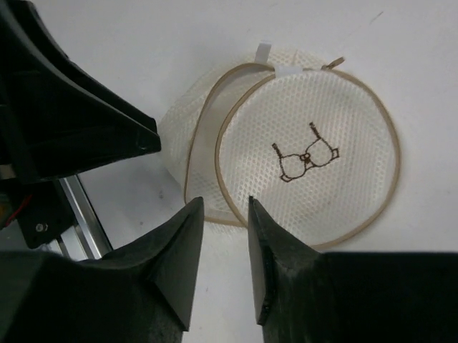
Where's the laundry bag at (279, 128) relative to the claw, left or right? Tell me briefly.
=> With respect to the fingers, the laundry bag at (279, 128) is located on the right.
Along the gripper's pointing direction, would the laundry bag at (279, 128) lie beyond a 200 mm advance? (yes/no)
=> No
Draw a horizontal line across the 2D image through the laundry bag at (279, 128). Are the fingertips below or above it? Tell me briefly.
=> The fingertips appear below the laundry bag at (279, 128) in the 2D image.
